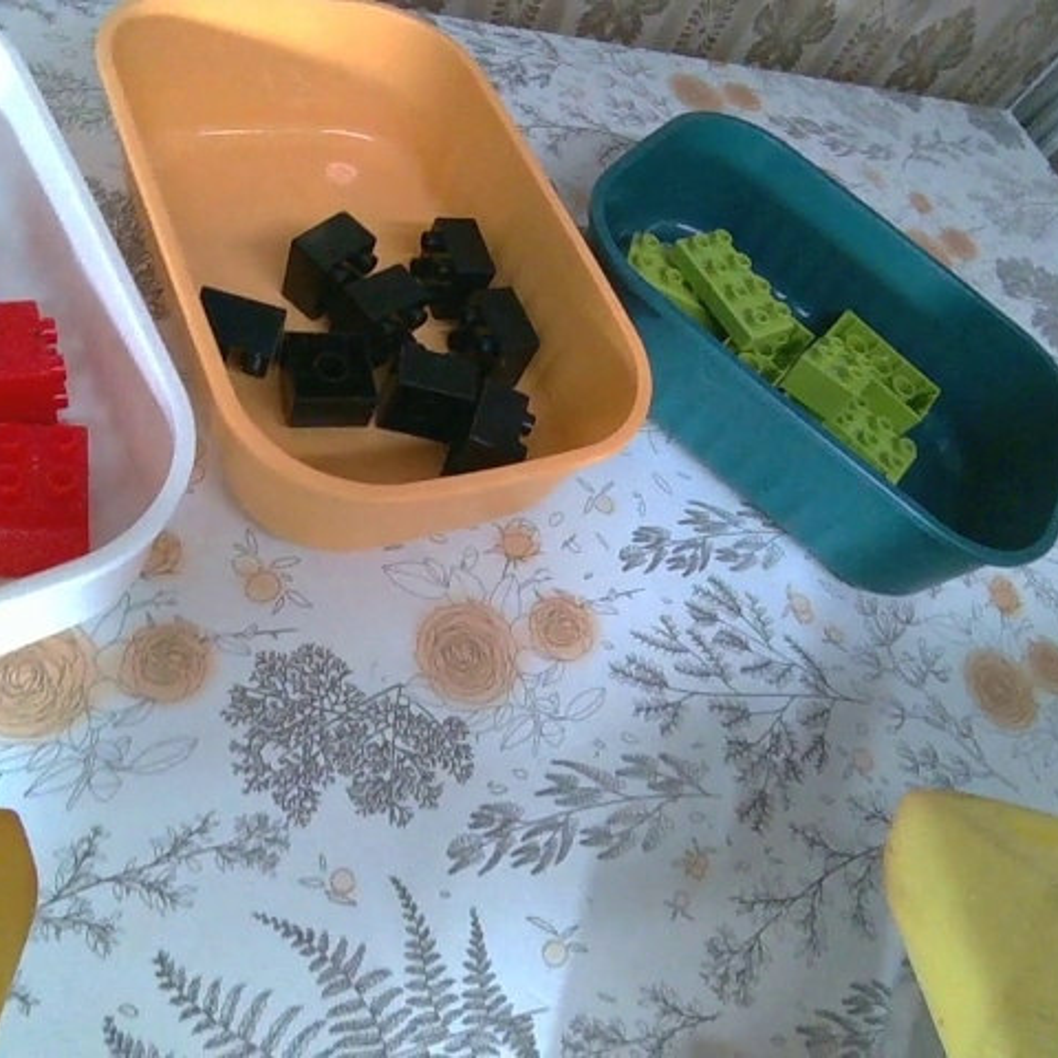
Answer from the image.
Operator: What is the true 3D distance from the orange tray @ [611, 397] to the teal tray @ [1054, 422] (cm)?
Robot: Best guess: 24.0 cm.
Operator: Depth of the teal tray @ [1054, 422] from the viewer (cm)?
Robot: 40.6 cm, roughly.
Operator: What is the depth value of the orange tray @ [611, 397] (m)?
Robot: Looks like 0.329 m.
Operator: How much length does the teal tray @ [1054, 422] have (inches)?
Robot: It's 9.5 in long.
